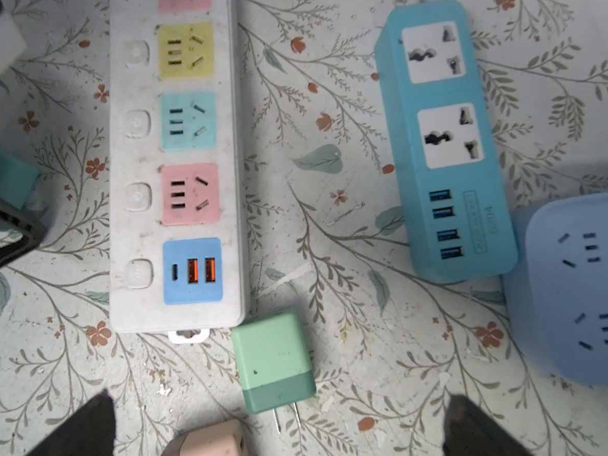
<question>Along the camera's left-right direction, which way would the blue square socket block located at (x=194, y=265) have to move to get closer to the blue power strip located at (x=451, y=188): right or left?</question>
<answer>Right</answer>
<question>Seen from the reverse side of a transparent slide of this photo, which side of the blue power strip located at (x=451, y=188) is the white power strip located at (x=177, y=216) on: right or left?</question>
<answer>Right</answer>
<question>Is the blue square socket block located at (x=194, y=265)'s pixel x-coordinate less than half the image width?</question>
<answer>Yes</answer>
